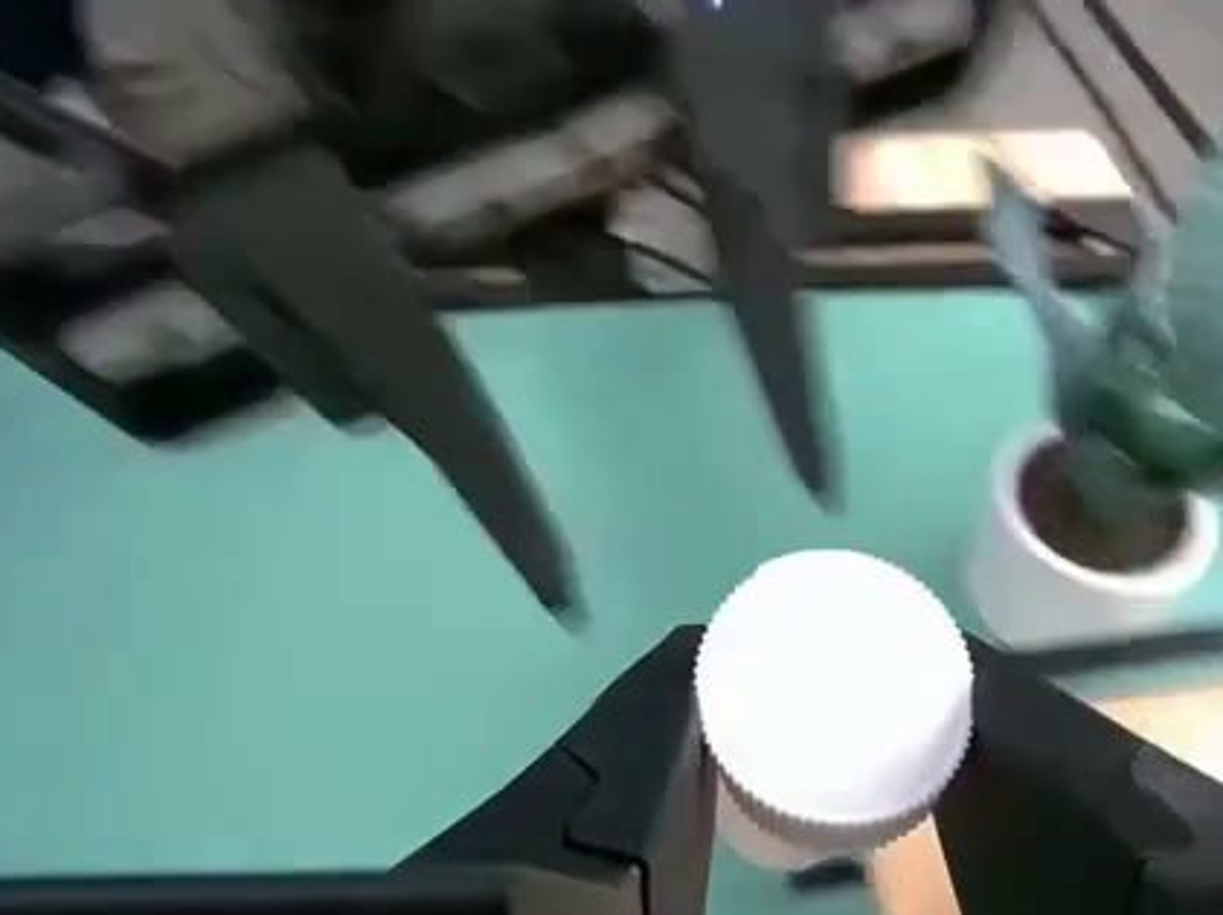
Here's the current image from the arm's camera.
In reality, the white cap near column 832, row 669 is 2.4 cm wide.
